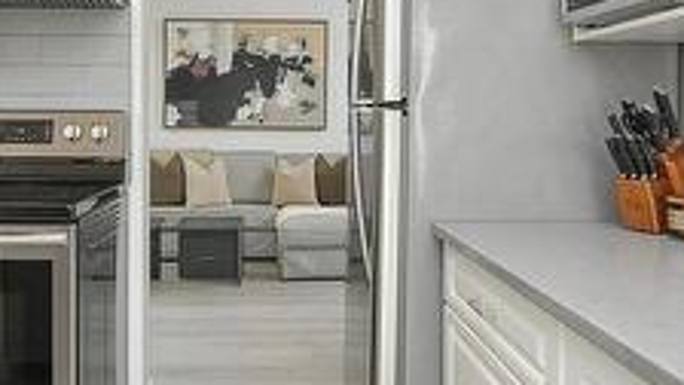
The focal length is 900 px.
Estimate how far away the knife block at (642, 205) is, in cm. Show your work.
Edge pixels: (640, 176), (640, 232)
True size across the line of sight ≈ 12.9 cm
Size in pixels = 232 - 176 = 56 px
Distance = focal length · true size / size in pixels = 900 · 12.9 / 56 = 207.3 cm
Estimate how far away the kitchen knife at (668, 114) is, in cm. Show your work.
Edge pixels: (659, 88), (670, 140)
True size across the line of sight ≈ 12.2 cm
Size in pixels = √((670 - 659)² + (140 - 88)²) = 53 px
Distance = focal length · true size / size in pixels = 900 · 12.2 / 53 = 207.2 cm
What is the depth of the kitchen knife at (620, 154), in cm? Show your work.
Edge pixels: (614, 135), (629, 177)
True size across the line of sight ≈ 10.5 cm
Size in pixels = √((629 - 614)² + (177 - 135)²) = 45 px
Distance = focal length · true size / size in pixels = 900 · 10.5 / 45 = 210.0 cm
